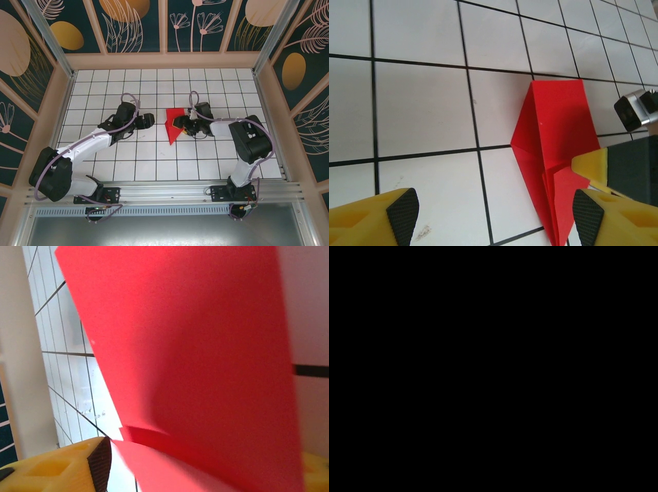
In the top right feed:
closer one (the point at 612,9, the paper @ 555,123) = paper @ 555,123
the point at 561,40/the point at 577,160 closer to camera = point at 577,160
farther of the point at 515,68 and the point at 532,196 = point at 515,68
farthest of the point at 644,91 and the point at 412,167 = point at 644,91
